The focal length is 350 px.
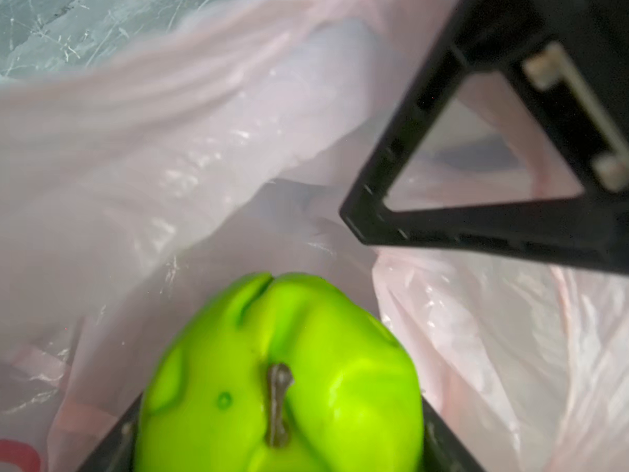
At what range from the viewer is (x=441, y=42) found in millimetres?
66

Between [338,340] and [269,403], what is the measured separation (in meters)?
0.02

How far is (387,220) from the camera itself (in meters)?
0.11

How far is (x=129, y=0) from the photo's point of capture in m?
0.23

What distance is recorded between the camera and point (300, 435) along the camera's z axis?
0.07 m

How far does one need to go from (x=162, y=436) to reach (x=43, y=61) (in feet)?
0.81

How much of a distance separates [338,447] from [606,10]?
0.07 m

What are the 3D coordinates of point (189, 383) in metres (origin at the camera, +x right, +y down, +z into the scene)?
(-0.024, 0.026, 0.067)

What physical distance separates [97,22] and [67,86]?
0.06 meters

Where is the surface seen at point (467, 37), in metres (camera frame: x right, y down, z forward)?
(0.027, -0.034, 0.064)

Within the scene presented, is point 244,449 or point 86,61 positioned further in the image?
point 86,61

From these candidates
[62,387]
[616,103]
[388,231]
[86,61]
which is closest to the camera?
[616,103]

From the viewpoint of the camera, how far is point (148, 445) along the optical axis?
0.06m

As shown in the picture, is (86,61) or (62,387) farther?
(86,61)

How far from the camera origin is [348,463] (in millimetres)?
64

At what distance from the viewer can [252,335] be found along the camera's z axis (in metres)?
0.07

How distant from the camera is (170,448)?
63 mm

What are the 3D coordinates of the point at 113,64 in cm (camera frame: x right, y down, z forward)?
(-13.2, -10.5, 20.9)

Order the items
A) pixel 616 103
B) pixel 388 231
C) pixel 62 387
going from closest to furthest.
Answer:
1. pixel 616 103
2. pixel 388 231
3. pixel 62 387

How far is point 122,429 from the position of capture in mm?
65

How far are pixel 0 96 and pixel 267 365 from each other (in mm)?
241

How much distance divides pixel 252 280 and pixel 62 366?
0.403 ft

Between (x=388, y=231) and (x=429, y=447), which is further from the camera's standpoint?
(x=388, y=231)
